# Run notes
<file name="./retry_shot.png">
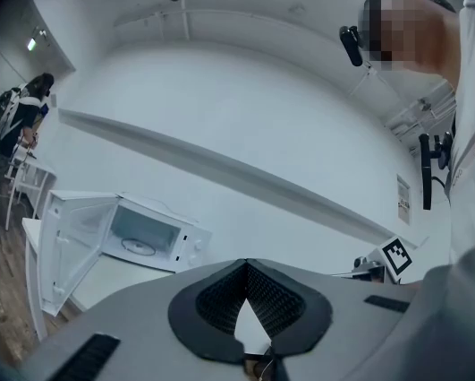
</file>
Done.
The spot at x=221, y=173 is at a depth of 101.4 cm.
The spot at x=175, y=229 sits 58.6 cm from the camera.
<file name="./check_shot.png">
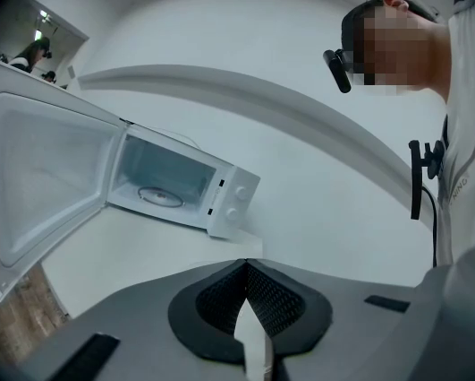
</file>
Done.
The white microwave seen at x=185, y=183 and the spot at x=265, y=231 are 50.3 cm apart.
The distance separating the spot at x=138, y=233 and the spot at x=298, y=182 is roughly 73.2 cm.
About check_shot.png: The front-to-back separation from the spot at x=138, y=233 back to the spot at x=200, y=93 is 46.4 cm.
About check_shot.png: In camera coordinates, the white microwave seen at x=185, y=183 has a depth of 59.8 cm.
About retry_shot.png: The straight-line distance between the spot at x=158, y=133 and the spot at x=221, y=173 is 56.6 cm.
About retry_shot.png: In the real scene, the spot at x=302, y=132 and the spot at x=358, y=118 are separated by 98.2 cm, point to point.
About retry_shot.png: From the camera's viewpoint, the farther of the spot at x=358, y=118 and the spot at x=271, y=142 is the spot at x=358, y=118.
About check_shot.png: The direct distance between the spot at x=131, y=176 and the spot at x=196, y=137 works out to 44.4 cm.
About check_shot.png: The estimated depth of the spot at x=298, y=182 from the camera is 69.9 cm.
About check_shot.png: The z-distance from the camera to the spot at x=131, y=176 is 48.4 cm.
